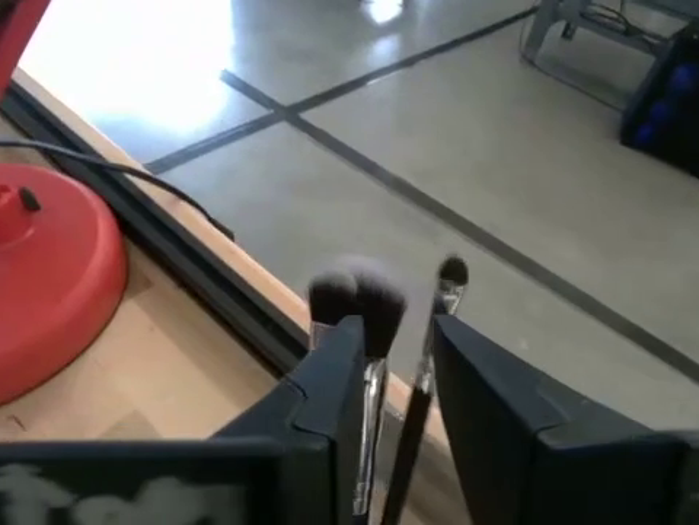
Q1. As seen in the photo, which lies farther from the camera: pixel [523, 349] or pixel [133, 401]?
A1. pixel [523, 349]

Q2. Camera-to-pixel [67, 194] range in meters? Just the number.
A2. 0.25

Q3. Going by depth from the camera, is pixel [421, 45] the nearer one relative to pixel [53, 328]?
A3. no

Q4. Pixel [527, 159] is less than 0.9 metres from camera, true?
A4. no

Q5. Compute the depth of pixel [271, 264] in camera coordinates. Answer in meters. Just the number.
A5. 1.39

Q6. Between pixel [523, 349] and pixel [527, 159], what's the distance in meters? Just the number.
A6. 0.93

